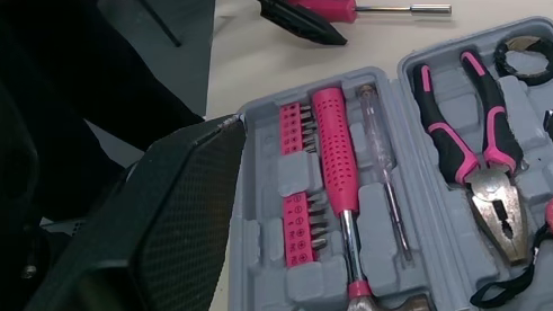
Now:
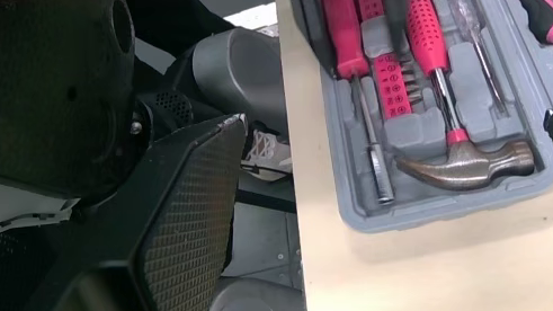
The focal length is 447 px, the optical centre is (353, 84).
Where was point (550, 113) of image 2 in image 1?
on the gripper
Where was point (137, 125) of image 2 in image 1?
[32, 269]
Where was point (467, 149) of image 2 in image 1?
[366, 305]
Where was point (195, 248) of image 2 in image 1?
on the gripper
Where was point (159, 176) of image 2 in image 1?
on the gripper
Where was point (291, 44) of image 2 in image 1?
hidden
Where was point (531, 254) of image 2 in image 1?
out of view
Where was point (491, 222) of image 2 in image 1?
out of view
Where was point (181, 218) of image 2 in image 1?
on the gripper
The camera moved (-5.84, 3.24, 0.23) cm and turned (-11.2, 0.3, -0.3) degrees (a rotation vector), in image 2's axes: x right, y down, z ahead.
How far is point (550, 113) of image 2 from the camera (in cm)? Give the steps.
In image 1: it moves with the camera, so can't triangulate
Depth by eye ≈ 10.0 cm
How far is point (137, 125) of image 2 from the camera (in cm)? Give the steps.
In image 1: (32, 269)
Lens distortion: small
Corrected for the turn = (32, 269) rotated by (11.2, -0.3, 0.3) degrees = (46, 172)
Parallax in x = 46 − 137 = -91 px
Pixels from centre = 46 − 353 = -307 px
Depth = (focal length × move right − pixels from centre × move ahead) / parallax = (447 × (-5.84) − (-307) × 0.23) / (-91) = (-2610.48 − (-70.61)) / (-91) = -2539.87 / (-91) = 27.9 cm
